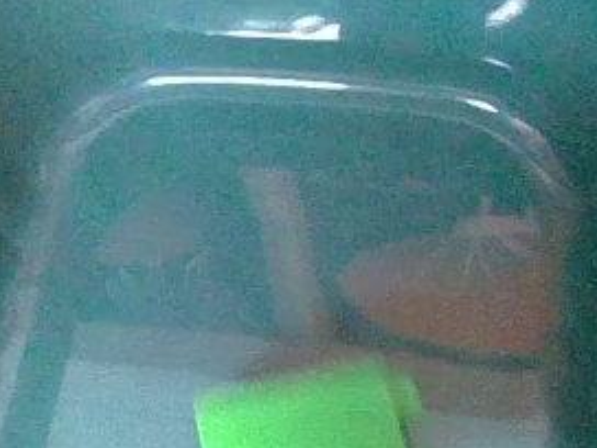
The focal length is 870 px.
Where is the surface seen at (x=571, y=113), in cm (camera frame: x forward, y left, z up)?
(20.1, -6.1, 2.4)

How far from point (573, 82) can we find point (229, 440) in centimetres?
10.8

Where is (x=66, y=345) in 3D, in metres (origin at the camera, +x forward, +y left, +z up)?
(0.210, 0.057, -0.030)

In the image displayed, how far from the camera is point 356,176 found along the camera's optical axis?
0.22 m

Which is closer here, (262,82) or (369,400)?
(369,400)

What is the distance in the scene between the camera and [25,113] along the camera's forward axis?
0.22 m

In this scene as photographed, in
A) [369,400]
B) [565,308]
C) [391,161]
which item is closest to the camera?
[369,400]

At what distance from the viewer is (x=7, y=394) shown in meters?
0.21

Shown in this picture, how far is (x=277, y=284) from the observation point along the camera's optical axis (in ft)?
0.70

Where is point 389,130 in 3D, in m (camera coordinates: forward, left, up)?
(0.225, -0.023, 0.023)

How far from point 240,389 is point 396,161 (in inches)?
2.73

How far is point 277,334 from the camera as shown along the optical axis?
20.9 cm

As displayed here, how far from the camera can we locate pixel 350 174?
22.2 centimetres

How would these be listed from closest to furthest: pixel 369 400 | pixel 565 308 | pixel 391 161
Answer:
pixel 369 400, pixel 565 308, pixel 391 161

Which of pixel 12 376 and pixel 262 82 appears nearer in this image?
pixel 12 376

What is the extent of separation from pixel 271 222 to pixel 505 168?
59 millimetres

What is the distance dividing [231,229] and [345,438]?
0.07 metres

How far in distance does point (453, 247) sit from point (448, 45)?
4.7 cm

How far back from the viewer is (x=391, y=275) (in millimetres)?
212

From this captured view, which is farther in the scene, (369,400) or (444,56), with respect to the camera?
(444,56)

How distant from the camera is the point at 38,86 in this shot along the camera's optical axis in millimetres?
219

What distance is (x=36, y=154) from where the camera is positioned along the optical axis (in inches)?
8.87
